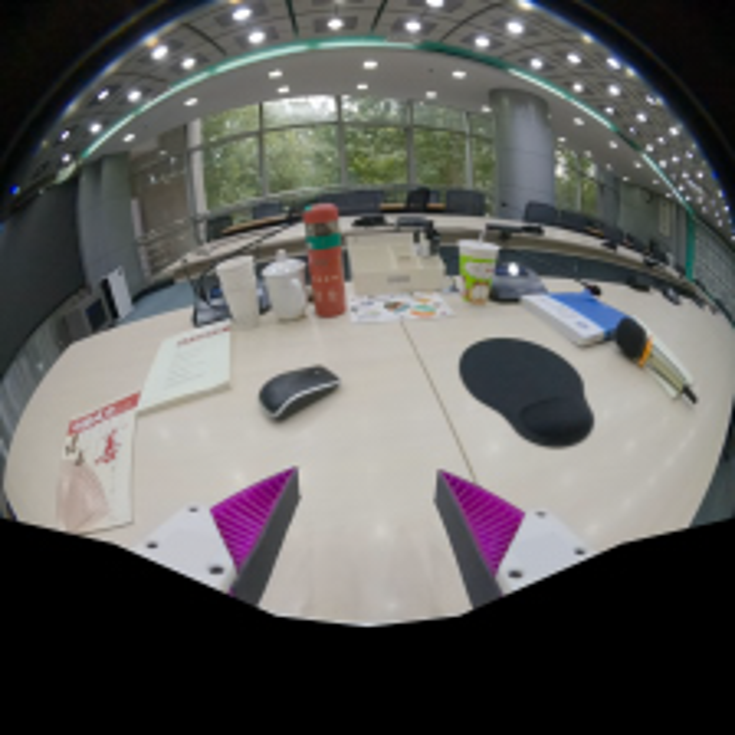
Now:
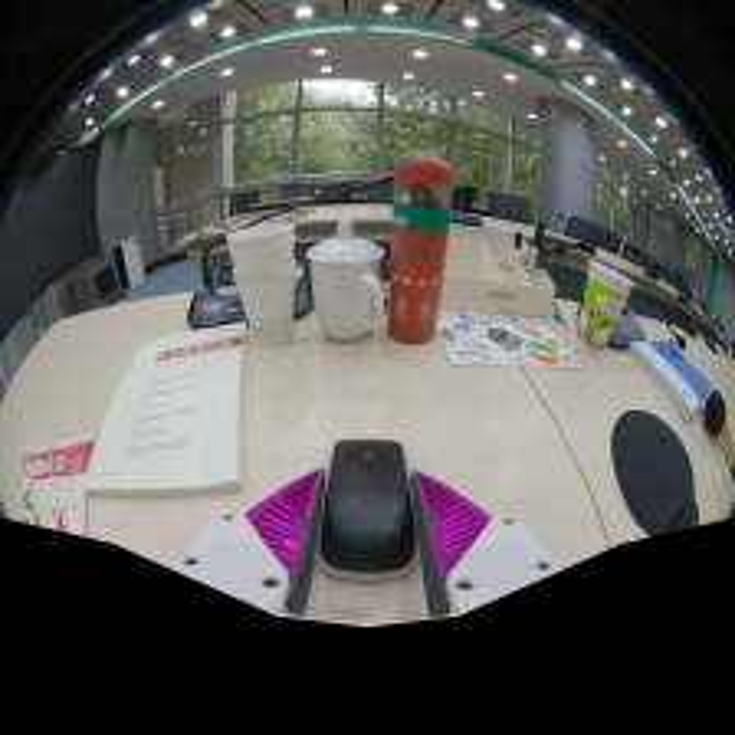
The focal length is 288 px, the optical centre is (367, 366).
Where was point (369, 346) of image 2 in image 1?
[304, 321]
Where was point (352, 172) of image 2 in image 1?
[319, 185]
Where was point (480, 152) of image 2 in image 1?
[444, 149]
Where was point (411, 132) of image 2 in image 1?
[374, 138]
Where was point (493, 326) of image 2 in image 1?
[391, 300]
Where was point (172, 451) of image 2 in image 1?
[194, 379]
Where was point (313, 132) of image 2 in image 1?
[278, 148]
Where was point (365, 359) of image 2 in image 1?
[300, 328]
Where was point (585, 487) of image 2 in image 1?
[426, 376]
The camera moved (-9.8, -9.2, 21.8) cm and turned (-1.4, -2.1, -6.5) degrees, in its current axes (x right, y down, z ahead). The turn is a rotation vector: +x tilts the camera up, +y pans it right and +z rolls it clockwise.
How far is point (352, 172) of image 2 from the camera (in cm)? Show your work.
Same point in image 1: (319, 185)
Lens distortion: too large to triangulate
Depth by eye ~ 415.0 cm
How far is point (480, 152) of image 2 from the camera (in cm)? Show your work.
Same point in image 1: (444, 149)
Lens distortion: too large to triangulate
Depth by eye ~ 394.7 cm
